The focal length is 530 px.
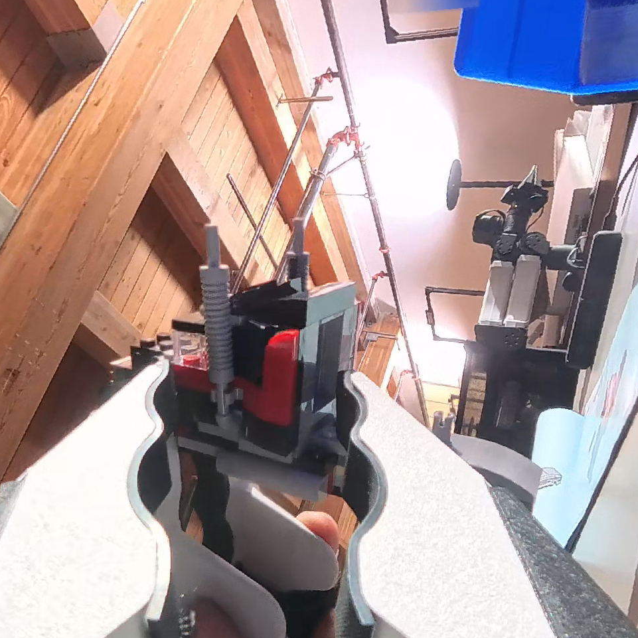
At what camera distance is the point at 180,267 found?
409.4cm

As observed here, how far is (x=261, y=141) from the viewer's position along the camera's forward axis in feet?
15.870

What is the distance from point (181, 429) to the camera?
150mm

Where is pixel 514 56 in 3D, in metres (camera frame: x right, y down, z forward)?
(0.079, -0.105, 0.261)

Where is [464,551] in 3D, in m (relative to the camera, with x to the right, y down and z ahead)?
(0.022, 0.036, 0.079)

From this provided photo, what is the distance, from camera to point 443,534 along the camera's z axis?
0.268 ft

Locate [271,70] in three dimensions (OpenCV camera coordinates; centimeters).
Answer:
(-40.2, -178.1, 444.8)

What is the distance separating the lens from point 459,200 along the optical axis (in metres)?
5.370

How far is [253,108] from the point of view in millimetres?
4584

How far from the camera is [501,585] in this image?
7.3cm

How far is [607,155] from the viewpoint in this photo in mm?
1289

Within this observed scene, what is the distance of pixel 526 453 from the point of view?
1.513 meters
